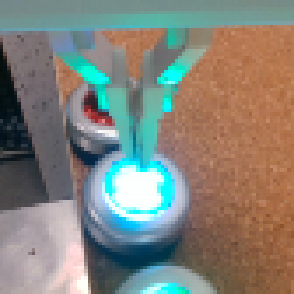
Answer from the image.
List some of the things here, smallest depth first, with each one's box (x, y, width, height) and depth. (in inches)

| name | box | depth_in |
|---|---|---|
| round silver push light | [80, 150, 109, 106] | 8.5 |
| round silver push light | [66, 84, 53, 70] | 10.1 |

